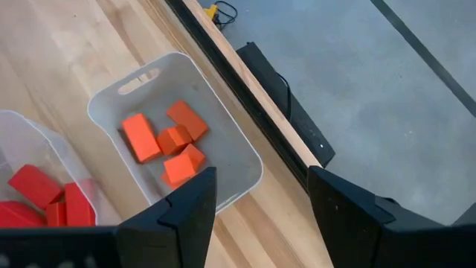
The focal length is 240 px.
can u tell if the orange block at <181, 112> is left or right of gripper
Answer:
left
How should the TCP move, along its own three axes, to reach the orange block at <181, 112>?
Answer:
left by 3.9 in, down by 1.5 in and forward by 9.5 in
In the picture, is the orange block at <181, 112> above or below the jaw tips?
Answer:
above
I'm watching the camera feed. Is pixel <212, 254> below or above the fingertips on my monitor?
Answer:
below
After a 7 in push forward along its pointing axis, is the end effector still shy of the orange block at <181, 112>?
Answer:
yes
